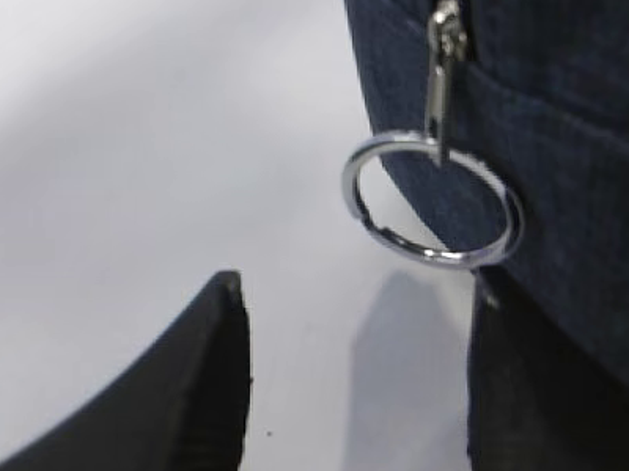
The range from the camera to pixel x=154, y=62 is 10 inches.
The range from the camera to pixel x=170, y=24 is 11 inches.
The range from the camera to pixel x=384, y=173 is 8 inches.
The range from the camera to pixel x=181, y=360 is 4 inches.
The range from the camera to pixel x=44, y=259 is 9 inches.
The range from the camera to pixel x=588, y=148 is 4 inches.
